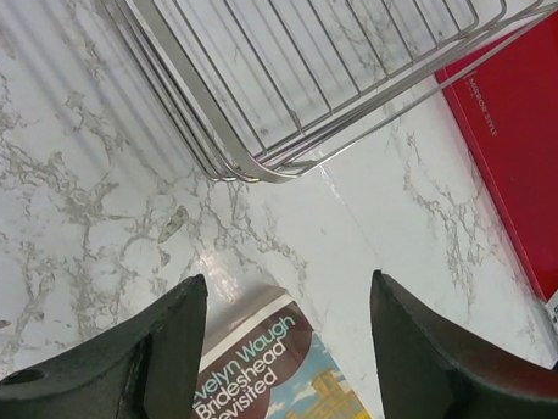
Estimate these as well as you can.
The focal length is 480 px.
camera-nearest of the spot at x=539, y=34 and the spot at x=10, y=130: the spot at x=10, y=130
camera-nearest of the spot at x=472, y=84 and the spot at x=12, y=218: the spot at x=12, y=218
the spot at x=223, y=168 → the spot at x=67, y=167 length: 9.3 cm
